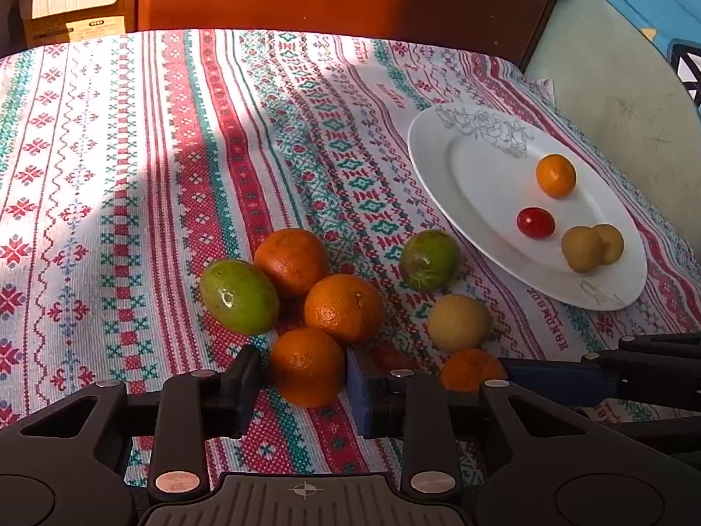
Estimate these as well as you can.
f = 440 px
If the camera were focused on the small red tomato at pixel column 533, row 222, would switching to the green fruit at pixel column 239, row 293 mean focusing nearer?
Yes.
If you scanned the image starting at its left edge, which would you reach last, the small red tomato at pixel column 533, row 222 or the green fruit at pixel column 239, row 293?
The small red tomato.
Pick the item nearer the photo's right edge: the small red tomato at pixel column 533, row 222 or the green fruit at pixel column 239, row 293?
The small red tomato.
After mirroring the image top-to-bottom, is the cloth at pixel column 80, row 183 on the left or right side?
Left.
